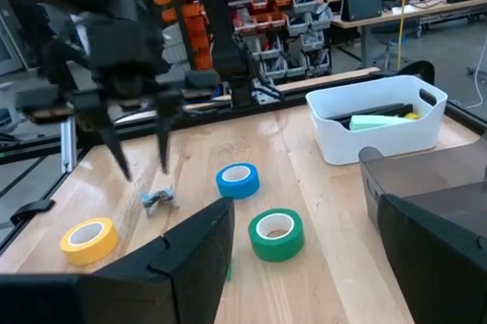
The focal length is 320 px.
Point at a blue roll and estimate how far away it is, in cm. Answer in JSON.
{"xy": [237, 179], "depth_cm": 47.3}
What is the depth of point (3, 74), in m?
4.138
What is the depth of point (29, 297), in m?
0.035
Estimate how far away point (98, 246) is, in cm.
38.8
